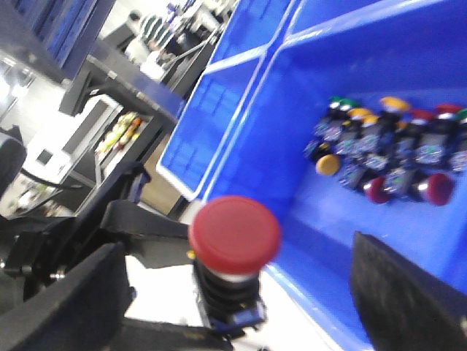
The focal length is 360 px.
Counting items across the picture from one side, which side, left or right, should you count from for the red button at x=234, y=233 to be counted before the yellow button at x=328, y=164? -> left
If a fog effect that thickens with distance were added to this image, which of the yellow button at x=328, y=164 or the red button at x=234, y=233 would stay more clearly visible? -> the red button
If I crop a thin strip at a time from the right side, which of the red button at x=234, y=233 or the yellow button at x=328, y=164 stays in the picture longer? -> the red button
To bring the camera into contact with one of the yellow button at x=328, y=164 or the red button at x=234, y=233, which needs more travel? -> the yellow button
To centre the crate at x=403, y=49 in a zoomed-in view, which direction should the image itself be dragged, right or left? -> left
